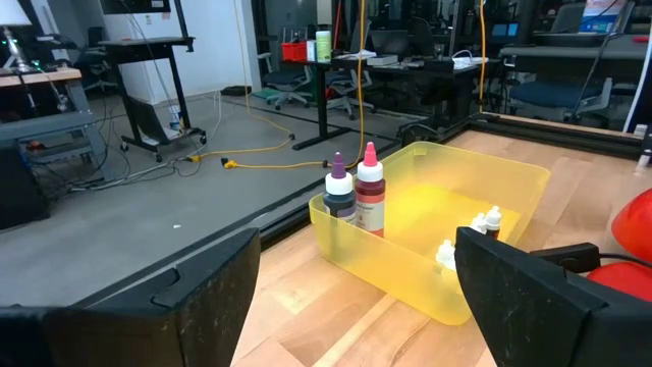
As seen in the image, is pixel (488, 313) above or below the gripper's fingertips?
Pixel (488, 313) appears below the gripper's fingertips in the image.
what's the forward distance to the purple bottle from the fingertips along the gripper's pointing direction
To be level with the purple bottle, the gripper must still advance 8.5 inches.
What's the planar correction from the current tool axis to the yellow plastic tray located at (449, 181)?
The sideways and vertical offset from the gripper's axis to the yellow plastic tray located at (449, 181) is 6.7 inches to the right and 4.2 inches down.
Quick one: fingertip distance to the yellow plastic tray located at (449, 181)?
Measured at the fingertips, my distance to the yellow plastic tray is 16.7 inches.
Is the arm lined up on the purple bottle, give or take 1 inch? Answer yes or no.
no
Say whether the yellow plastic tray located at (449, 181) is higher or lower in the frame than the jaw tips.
The yellow plastic tray located at (449, 181) is higher in the frame.
